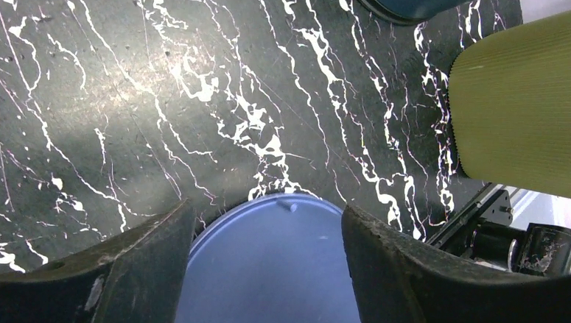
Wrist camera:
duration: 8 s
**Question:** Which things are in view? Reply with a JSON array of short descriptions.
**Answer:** ["black surface with white marble-like veins", "blue rounded object", "dark blue object at the top edge", "olive ribbed object", "dark gripper fingers", "black object at the right"]

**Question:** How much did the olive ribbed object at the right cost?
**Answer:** The photo can't tell us what it cost.

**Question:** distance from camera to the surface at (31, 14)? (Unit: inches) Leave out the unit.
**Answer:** 8.2

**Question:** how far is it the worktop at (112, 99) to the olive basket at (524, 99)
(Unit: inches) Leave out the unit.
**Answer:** 16.6

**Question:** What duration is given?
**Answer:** The given duration is 8 s.

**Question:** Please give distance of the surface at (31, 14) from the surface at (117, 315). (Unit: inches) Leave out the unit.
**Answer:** 9.1

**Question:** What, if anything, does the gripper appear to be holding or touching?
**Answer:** The gripper's dark fingers are over a blue rounded object, but the photo doesn't make clear whether they are touching it.

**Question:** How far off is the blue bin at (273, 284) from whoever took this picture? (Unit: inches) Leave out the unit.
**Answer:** 12.9

